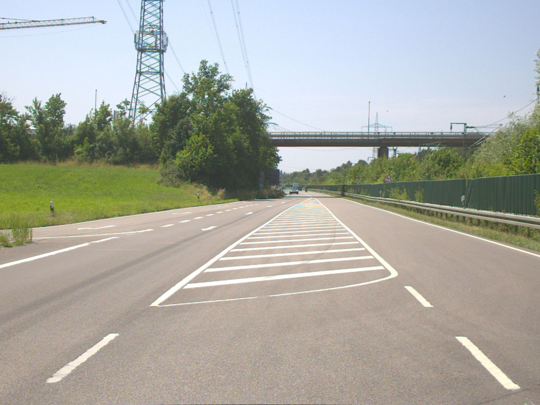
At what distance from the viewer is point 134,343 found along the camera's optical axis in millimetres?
11373

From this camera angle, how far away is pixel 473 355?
1063 cm

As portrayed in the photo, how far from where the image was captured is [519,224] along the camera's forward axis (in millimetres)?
36667

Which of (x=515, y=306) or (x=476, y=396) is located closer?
(x=476, y=396)

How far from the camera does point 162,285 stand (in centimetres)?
1786

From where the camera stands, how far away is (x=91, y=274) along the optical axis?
19.8m

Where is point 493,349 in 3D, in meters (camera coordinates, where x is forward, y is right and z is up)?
(10.90, 2.10, -1.37)

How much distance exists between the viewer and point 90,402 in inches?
322

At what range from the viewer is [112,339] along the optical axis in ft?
37.6

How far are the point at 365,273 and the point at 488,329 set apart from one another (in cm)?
762

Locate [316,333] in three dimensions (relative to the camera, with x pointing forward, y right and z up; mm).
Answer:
(12116, 485, -1360)

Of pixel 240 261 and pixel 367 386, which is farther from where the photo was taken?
pixel 240 261

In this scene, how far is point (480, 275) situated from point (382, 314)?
269 inches

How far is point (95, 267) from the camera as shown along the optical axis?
21492 millimetres

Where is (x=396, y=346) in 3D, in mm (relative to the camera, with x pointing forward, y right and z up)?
(11200, 1219, -1385)

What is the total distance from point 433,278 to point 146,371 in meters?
10.6

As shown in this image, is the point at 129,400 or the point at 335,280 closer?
the point at 129,400

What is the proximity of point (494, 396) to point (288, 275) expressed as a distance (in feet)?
37.2

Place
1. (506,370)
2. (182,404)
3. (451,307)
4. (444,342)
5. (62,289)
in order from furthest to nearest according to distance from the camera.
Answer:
1. (62,289)
2. (451,307)
3. (444,342)
4. (506,370)
5. (182,404)

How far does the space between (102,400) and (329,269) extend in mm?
13269

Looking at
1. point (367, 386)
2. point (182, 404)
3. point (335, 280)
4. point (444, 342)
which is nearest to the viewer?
point (182, 404)

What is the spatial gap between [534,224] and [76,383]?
26.4m

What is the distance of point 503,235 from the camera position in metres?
35.2
